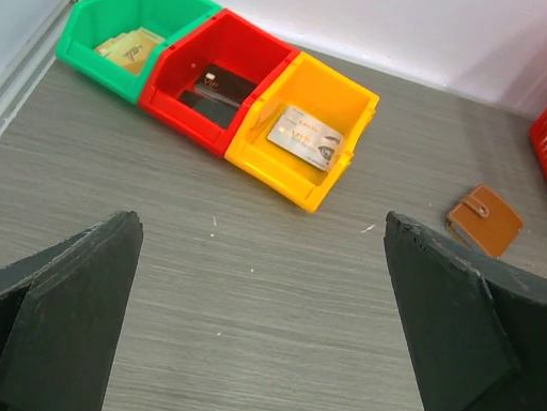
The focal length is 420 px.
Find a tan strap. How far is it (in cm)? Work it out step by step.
Location: (470, 201)
Opposite edges: (464, 197), (488, 215)
Apparent size = √((488 - 464)² + (215 - 197)²) = 30 px
True size ≈ 3.8 cm
Depth = focal length · true size / apparent size = 420 · 3.8 / 30 = 53.2 cm
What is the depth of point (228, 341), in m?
0.378
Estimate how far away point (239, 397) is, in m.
0.354
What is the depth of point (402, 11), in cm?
67.1
